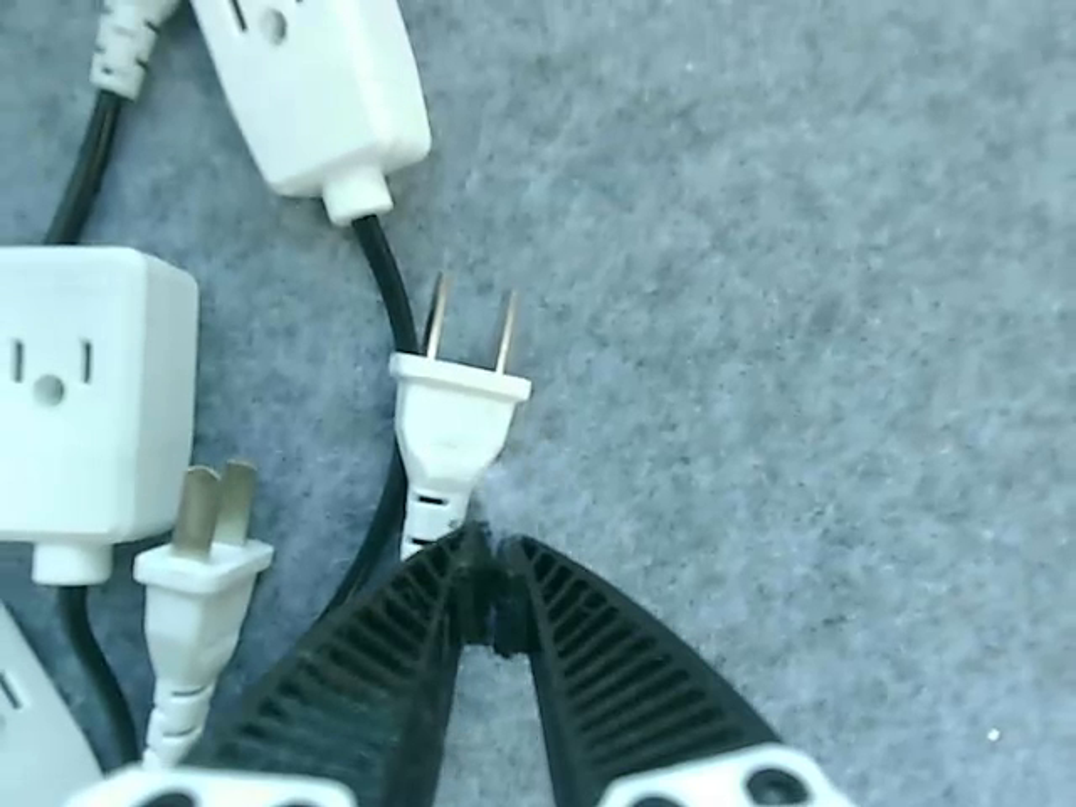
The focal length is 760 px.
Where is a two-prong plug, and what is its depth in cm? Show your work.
Location: (199, 575)
Opposite edges: (147, 595), (239, 632)
Size in the image = √((239 - 147)² + (632 - 595)²) = 99 px
Physical size ≈ 1.7 cm
Distance from the camera = focal length · physical size / size in the image = 760 · 1.7 / 99 = 13.1 cm
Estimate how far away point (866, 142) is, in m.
0.144
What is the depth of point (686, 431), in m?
0.140
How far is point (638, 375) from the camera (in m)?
0.141
